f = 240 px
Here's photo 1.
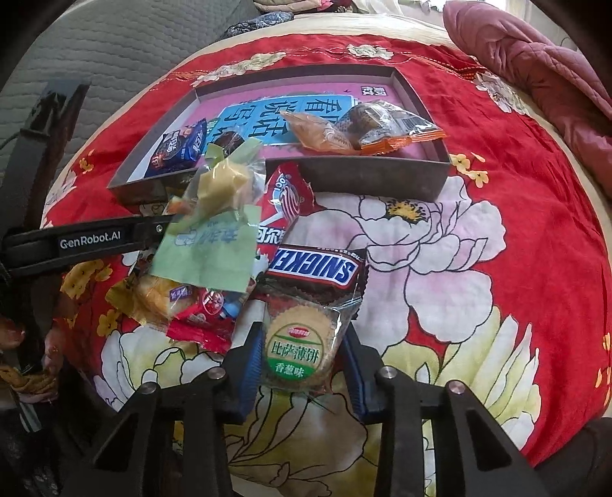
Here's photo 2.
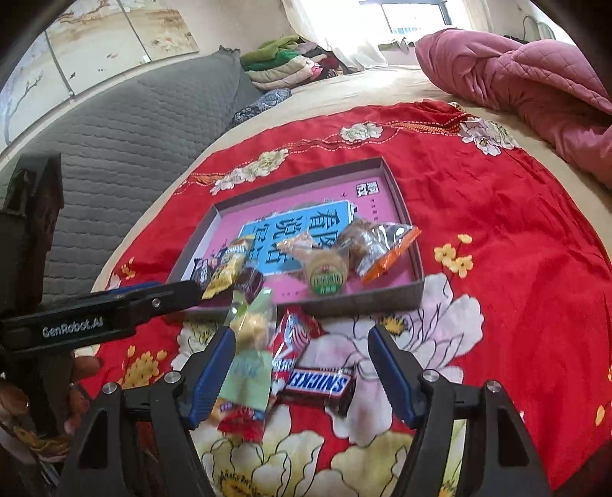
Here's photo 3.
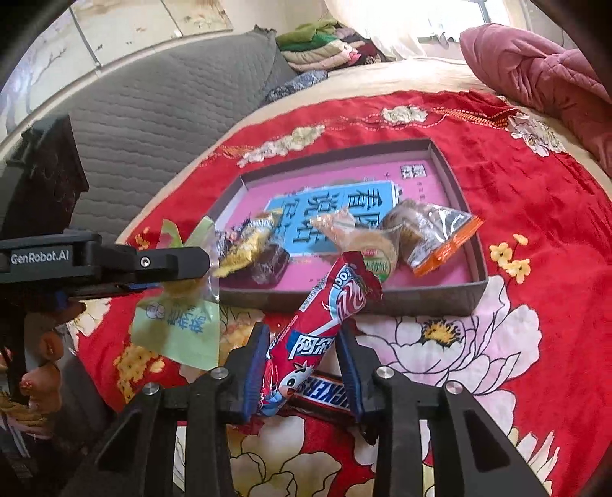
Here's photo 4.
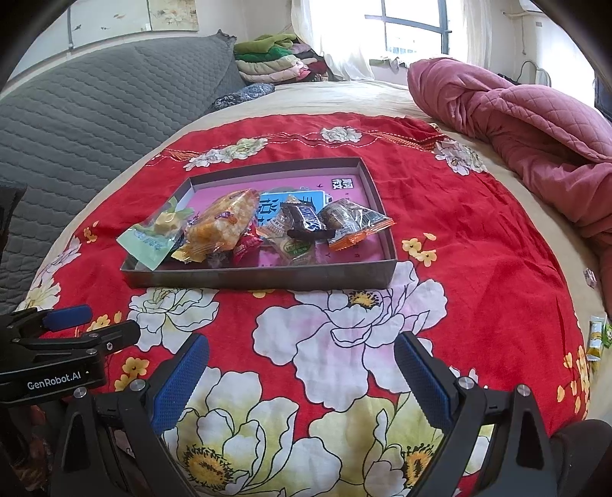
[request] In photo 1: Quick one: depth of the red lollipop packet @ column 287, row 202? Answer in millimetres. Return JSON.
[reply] {"estimate_mm": 131}
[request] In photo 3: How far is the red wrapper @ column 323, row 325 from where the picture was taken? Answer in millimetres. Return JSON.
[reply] {"estimate_mm": 106}
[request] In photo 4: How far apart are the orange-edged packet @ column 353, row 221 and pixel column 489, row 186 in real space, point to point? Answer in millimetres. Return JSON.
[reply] {"estimate_mm": 337}
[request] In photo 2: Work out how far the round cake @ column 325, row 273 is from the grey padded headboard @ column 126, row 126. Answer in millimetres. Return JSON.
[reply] {"estimate_mm": 981}
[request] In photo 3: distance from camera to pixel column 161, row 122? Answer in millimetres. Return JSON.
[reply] {"estimate_mm": 622}
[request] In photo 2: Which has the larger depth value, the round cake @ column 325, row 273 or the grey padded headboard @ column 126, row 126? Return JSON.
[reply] {"estimate": "grey padded headboard"}
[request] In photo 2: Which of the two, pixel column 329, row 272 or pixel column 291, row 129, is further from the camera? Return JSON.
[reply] {"estimate": "pixel column 291, row 129"}
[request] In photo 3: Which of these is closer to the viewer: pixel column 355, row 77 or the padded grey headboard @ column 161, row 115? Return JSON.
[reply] {"estimate": "padded grey headboard @ column 161, row 115"}
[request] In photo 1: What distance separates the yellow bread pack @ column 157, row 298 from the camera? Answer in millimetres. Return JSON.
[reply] {"estimate_mm": 110}
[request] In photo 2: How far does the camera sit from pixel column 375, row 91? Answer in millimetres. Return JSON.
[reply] {"estimate_mm": 688}
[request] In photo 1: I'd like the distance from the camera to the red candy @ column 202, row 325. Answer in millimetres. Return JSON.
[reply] {"estimate_mm": 103}
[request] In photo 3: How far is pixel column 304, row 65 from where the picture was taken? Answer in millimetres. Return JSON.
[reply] {"estimate_mm": 1285}
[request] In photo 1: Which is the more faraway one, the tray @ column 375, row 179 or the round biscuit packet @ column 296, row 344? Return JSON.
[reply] {"estimate": "tray"}
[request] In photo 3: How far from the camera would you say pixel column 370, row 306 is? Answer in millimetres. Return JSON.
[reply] {"estimate_mm": 150}
